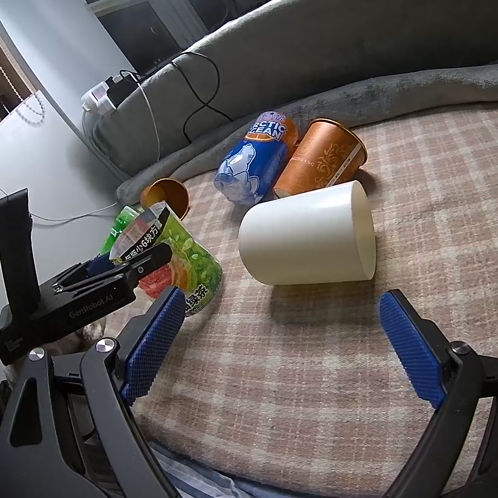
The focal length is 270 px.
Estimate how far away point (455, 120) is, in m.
0.26
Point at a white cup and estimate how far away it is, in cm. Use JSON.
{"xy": [316, 236], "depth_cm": 17.4}
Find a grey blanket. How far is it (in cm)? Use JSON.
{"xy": [435, 13], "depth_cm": 22.8}
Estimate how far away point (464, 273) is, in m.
0.16
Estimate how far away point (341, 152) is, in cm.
24.4
